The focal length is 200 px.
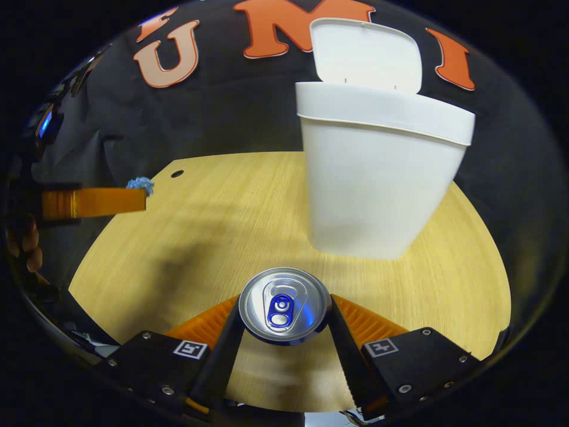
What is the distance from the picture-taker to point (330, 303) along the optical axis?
12.5 centimetres

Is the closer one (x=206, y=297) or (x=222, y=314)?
(x=222, y=314)

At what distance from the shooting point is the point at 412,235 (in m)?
0.23

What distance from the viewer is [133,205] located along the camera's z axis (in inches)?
6.45

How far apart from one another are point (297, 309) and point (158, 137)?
678 millimetres

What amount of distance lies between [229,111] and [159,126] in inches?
10.06

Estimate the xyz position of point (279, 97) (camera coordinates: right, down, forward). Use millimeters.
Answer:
(-12, -337, 401)

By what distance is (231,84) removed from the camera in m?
0.38

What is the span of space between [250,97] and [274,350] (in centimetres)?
60.6

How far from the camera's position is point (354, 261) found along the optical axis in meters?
0.29

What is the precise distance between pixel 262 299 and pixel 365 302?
7.84 inches

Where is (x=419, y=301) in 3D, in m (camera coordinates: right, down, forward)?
(0.223, 0.161, 0.218)

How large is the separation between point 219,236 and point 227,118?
390mm

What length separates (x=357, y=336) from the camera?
0.259 ft

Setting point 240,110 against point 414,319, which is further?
point 240,110

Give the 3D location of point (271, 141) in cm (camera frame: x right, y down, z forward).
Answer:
(-4.0, -24.9, 53.8)

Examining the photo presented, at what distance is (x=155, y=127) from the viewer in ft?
1.50

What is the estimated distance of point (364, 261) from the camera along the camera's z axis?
11.46 inches

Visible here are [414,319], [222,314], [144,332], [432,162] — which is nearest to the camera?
[144,332]

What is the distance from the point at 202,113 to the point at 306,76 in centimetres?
32.6

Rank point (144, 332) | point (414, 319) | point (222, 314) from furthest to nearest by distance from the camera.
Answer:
1. point (414, 319)
2. point (222, 314)
3. point (144, 332)

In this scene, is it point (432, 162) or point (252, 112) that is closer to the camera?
point (432, 162)

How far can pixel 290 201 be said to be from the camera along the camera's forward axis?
16.06 inches
